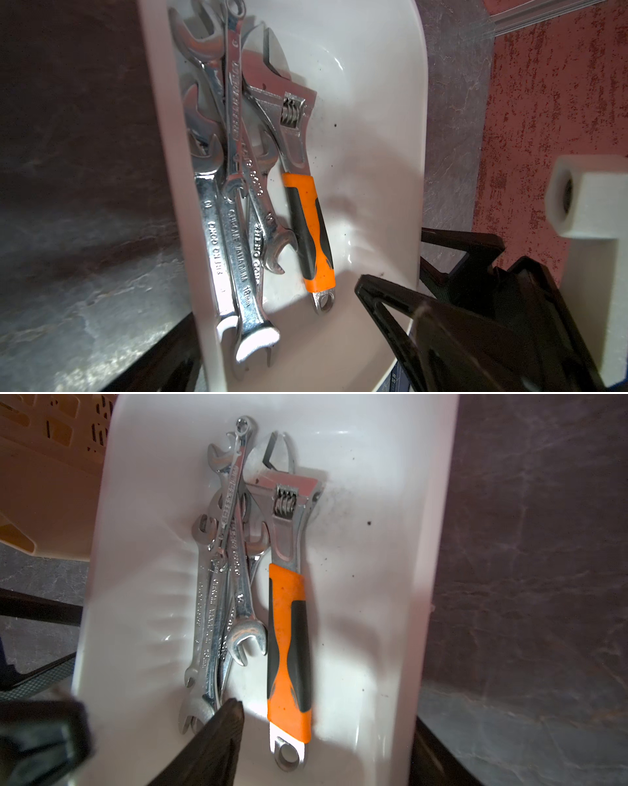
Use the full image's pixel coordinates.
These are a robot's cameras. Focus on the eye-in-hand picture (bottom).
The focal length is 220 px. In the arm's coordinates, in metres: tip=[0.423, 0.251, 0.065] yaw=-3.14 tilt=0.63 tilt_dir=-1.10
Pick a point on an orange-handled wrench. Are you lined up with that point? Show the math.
Orange-handled wrench: pixel (288, 637)
Spot straight below the gripper: (332, 683)
Gap right in the image ≈ -0.024 m
Gap up in the image ≈ 0.026 m
Image right, in the arm's axes = (cos(yaw), sin(yaw)) = (cos(-3.14), sin(-3.14)) = (-1.000, -0.002)
Image up, in the arm's axes = (-sin(yaw), cos(yaw)) = (0.002, -1.000)
Move = gap right * image right + gap up * image up = -0.024 * (-1.000, -0.002) + 0.026 * (0.002, -1.000) = (0.024, -0.026) m
New position = tip + move = (0.423, 0.251) + (0.024, -0.026) = (0.447, 0.225) m
Distance to move = sqrt(0.024^2 + (-0.026)^2) = 0.035 m
Lined up (within 0.02 m)? 0.035 >= 0.02, so no
